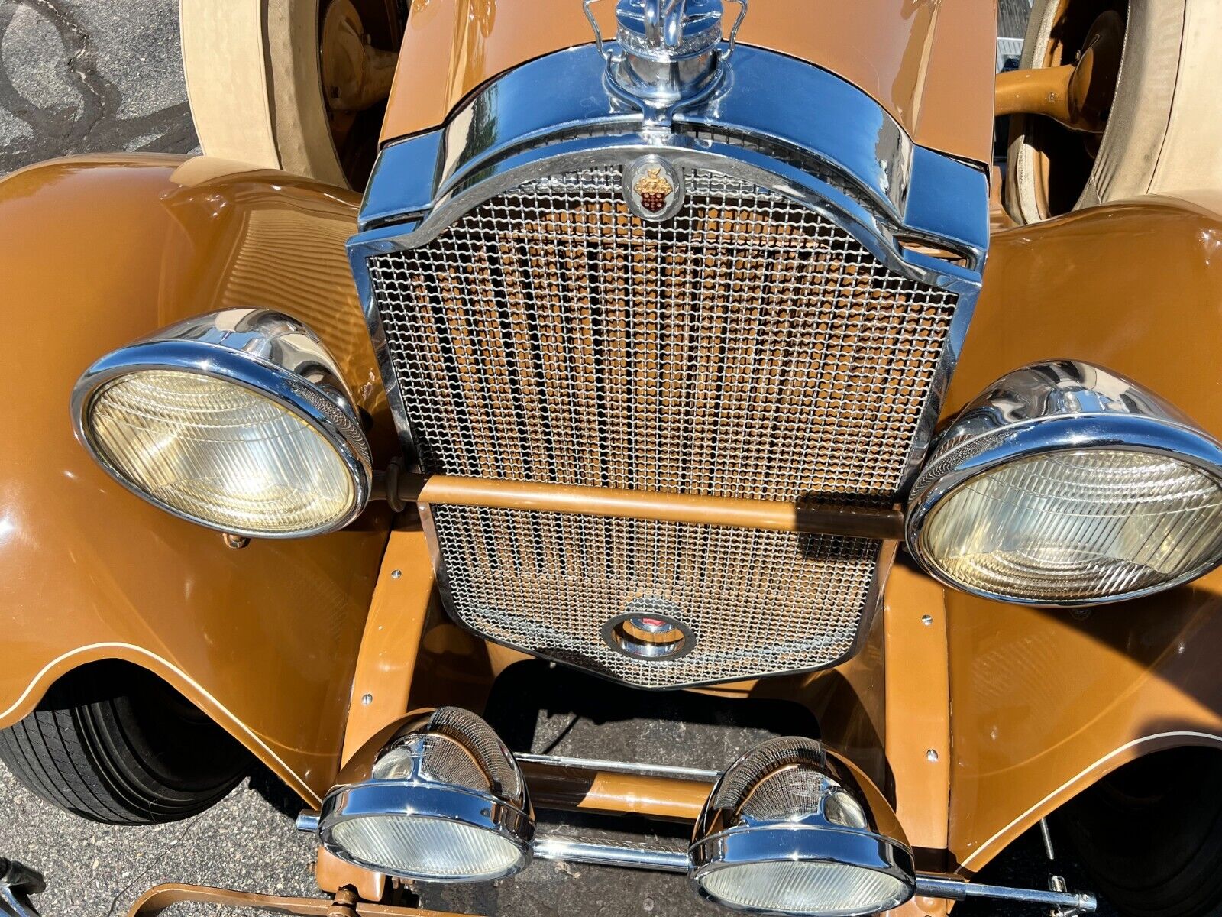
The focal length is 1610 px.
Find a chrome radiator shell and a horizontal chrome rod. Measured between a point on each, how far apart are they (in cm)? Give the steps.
Chrome radiator shell: at (659, 377), depth ≈ 165.0 cm
Horizontal chrome rod: at (682, 865), depth ≈ 165.7 cm
Difference across the image ≈ 50.1 cm
Depth difference = 165.7 - 165.0 = 0.7 cm
Straight-line distance = √(difference across the image² + depth difference²) = √(50.1² + 0.7²) = 50.1 cm
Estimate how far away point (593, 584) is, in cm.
193.9
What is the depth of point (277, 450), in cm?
163.2
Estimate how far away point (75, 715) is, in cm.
188.1
